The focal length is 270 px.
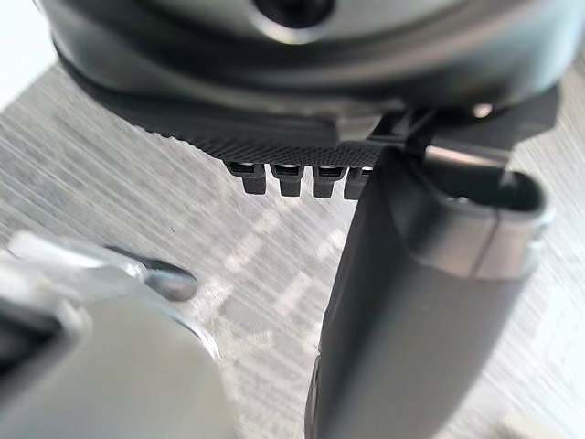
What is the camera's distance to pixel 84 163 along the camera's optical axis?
50.8cm

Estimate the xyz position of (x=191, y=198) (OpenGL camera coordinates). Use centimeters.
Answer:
(-23.9, 7.4, -57.4)

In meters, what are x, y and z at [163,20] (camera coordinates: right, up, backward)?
(-0.020, 0.030, -0.039)

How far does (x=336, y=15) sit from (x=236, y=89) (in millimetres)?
18

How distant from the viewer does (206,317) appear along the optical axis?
1.926ft

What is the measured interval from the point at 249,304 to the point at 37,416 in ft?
1.563

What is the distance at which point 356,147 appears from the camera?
6.1cm

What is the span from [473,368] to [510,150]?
43mm

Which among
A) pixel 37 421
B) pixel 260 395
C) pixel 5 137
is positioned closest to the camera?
pixel 37 421

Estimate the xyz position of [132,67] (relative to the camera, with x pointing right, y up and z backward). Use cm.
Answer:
(-2.8, 2.7, -4.4)

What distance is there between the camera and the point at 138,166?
53.9cm

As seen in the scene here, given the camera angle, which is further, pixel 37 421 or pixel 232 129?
pixel 37 421

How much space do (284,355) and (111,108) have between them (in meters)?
0.682

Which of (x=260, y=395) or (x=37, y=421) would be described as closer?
(x=37, y=421)

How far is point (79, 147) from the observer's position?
0.505 m

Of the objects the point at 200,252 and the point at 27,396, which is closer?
the point at 27,396

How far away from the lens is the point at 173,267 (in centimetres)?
56.0

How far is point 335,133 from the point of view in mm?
53

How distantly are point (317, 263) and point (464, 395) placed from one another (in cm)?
62.3

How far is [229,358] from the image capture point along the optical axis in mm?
608

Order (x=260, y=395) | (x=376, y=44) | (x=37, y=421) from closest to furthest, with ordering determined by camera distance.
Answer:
(x=376, y=44)
(x=37, y=421)
(x=260, y=395)

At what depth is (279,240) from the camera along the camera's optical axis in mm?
643

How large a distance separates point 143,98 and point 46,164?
2.062 ft
